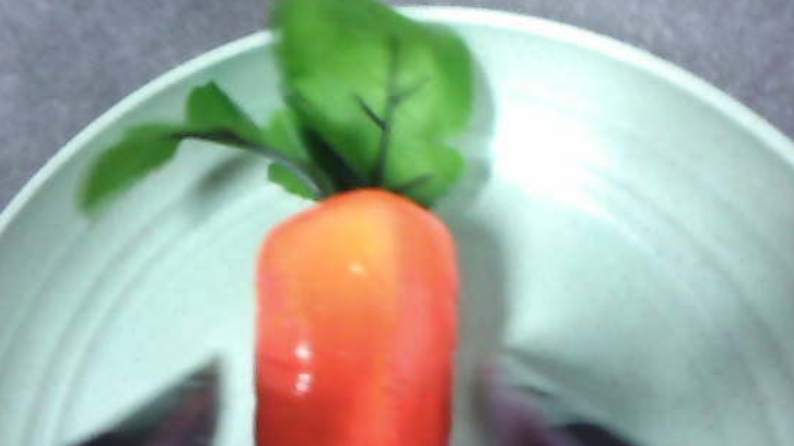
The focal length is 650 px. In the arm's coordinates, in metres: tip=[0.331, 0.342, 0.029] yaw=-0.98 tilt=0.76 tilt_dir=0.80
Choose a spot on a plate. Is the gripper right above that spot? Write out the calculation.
Plate: pixel (627, 217)
Where the gripper would land: (355, 371)
Error right in the picture ≈ 0.058 m
Error up in the picture ≈ 0.033 m
Picture right, in the arm's axes = (cos(yaw), sin(yaw)) = (cos(-0.98), sin(-0.98)) = (0.557, -0.830)
Picture up, in the arm's axes = (-sin(yaw), cos(yaw)) = (0.830, 0.557)
Move = error right × picture right + error up × picture up = 0.058 × (0.557, -0.830) + 0.033 × (0.830, 0.557) = (0.060, -0.030) m
New position = tip + move = (0.331, 0.342) + (0.060, -0.030) = (0.391, 0.312) m
Length of the move = √(0.060² + (-0.030)²) = 0.067 m
Lined up (within 0.02 m)? 0.067 ≥ 0.02, so no
